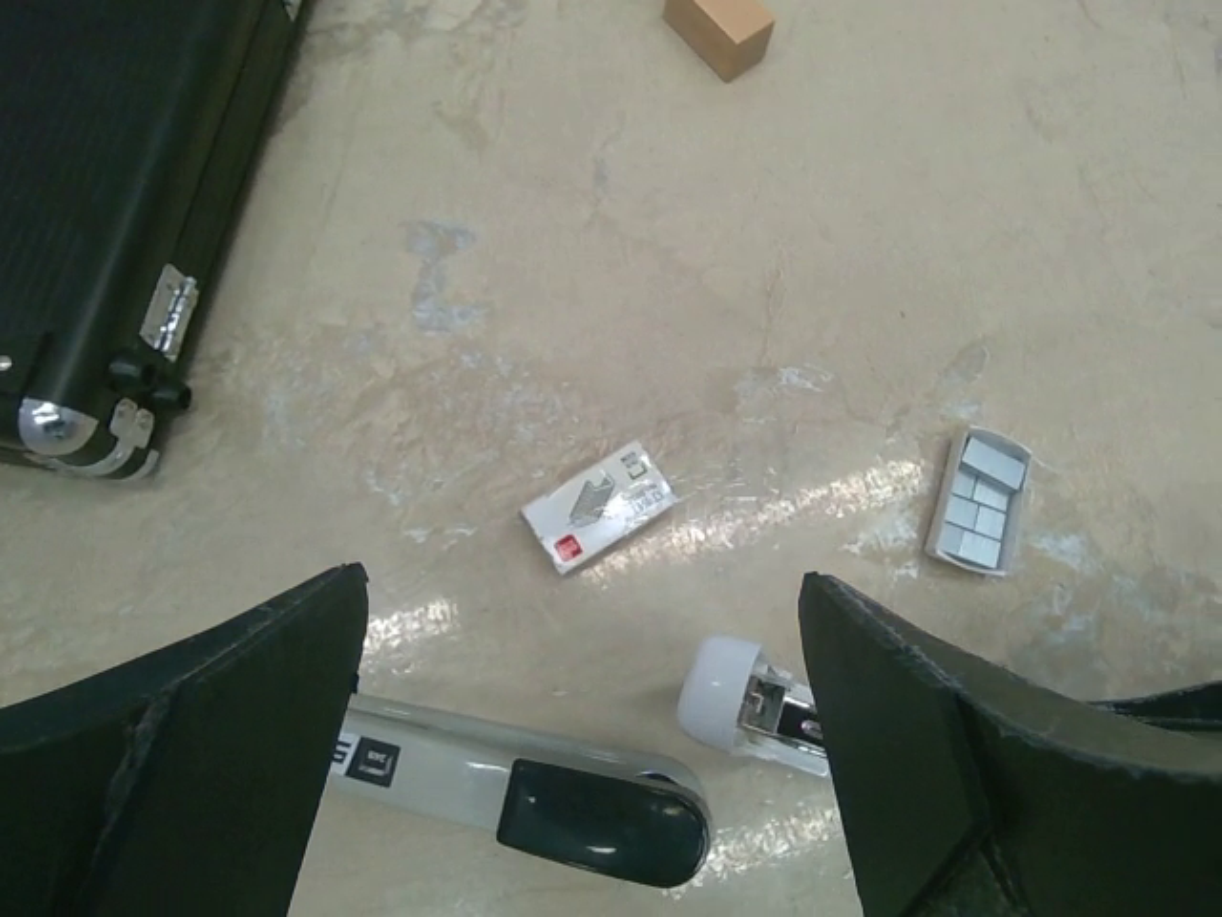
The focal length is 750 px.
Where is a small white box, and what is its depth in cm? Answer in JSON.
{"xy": [621, 491], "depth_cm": 29.0}
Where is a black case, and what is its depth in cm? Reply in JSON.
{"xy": [134, 100], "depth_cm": 27.2}
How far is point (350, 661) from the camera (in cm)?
13.8
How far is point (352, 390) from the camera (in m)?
0.312
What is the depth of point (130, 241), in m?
0.261
